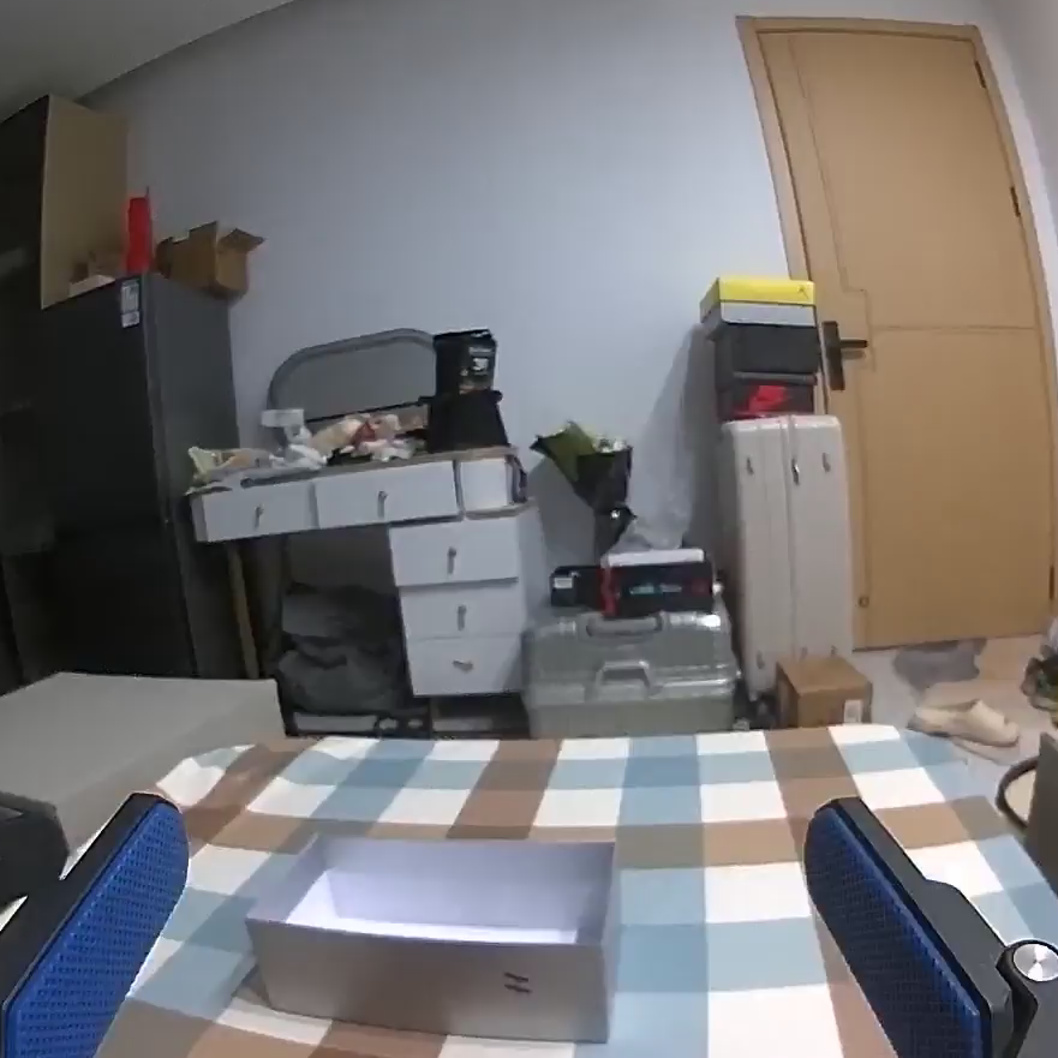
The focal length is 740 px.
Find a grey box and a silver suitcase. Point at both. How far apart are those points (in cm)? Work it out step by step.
Grey box: pixel (436, 914), depth ≈ 40.9 cm
Silver suitcase: pixel (597, 675), depth ≈ 159.7 cm
Gap across the image ≈ 24.7 cm
Depth gap = 159.7 - 40.9 = 118.8 cm
Distance = √(gap across the image² + depth gap²) = √(24.7² + 118.8²) = 121.3 cm
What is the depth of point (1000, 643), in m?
1.982
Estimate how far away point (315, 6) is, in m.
2.052
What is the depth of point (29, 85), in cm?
192.8
